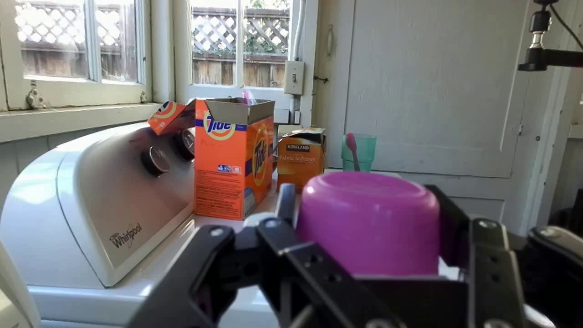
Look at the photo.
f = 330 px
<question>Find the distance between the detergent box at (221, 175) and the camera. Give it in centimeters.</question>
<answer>61.5cm.</answer>
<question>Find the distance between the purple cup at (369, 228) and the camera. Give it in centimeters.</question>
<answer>11.9cm.</answer>
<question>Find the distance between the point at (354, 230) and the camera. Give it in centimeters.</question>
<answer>12.0cm.</answer>
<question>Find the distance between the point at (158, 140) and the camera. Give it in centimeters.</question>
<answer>63.2cm.</answer>
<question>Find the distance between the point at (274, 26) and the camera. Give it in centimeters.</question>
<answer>125.8cm.</answer>
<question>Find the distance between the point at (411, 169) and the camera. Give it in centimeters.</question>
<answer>127.6cm.</answer>
